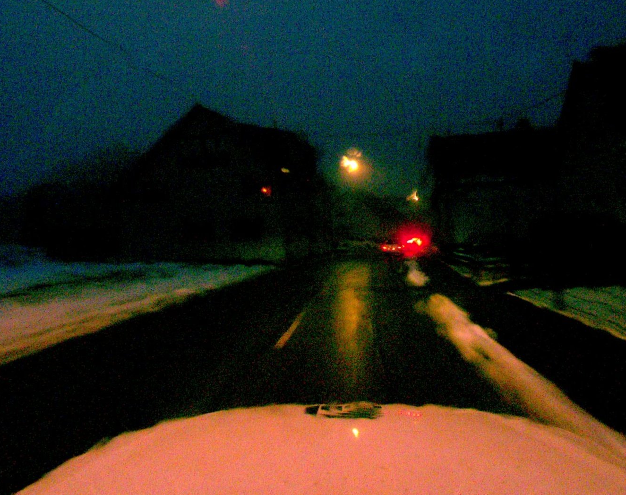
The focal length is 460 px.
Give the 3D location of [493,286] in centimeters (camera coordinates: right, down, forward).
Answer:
(474, 97, 1166)

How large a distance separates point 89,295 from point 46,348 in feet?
11.6

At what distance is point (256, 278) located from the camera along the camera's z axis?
1665 centimetres

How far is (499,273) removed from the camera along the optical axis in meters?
13.3

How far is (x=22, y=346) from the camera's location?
6.31 meters

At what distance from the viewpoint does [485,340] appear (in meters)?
6.30

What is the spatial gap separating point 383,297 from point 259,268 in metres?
9.62

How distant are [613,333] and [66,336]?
770 cm

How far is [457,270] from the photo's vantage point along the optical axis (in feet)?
56.2

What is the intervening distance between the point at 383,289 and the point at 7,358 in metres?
9.22

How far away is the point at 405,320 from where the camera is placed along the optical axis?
8123mm

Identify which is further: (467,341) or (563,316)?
(563,316)

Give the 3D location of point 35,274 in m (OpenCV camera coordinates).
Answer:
(-6.82, 0.64, 11.82)

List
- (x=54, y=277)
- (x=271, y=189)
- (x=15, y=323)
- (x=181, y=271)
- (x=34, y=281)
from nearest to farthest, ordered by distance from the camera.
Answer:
(x=15, y=323) < (x=34, y=281) < (x=54, y=277) < (x=181, y=271) < (x=271, y=189)

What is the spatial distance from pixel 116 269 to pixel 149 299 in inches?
212

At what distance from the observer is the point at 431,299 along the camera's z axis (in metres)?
9.10

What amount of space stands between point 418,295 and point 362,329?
4392 millimetres

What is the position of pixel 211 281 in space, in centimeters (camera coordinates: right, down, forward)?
(-303, 100, 1444)

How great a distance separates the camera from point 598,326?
636 centimetres

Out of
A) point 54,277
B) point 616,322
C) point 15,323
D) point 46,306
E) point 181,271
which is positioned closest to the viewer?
point 616,322

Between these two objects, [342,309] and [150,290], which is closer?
[342,309]

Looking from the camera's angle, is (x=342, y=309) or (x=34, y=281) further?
(x=34, y=281)

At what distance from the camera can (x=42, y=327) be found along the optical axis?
7225 mm
